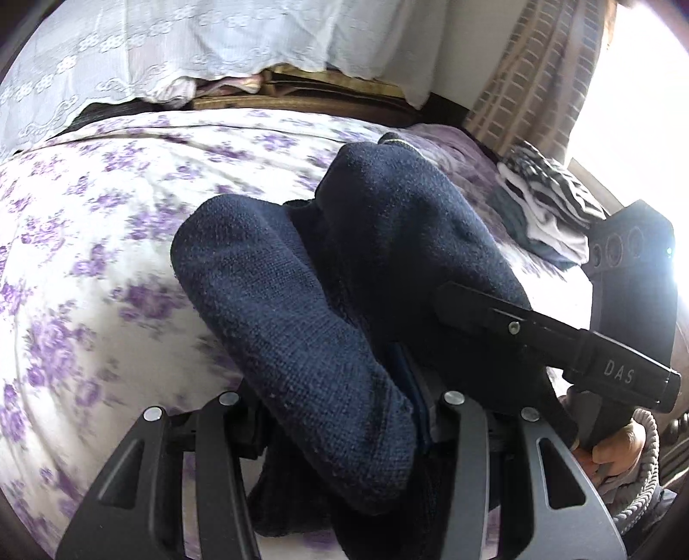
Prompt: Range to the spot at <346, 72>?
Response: Around 51.5 cm.

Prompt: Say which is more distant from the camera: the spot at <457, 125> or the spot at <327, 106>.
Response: The spot at <457, 125> is farther.

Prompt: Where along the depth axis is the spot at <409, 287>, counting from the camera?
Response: Around 11.9 cm.

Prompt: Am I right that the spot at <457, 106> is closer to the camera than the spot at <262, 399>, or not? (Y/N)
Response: N.

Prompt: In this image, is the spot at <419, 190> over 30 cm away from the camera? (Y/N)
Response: N.

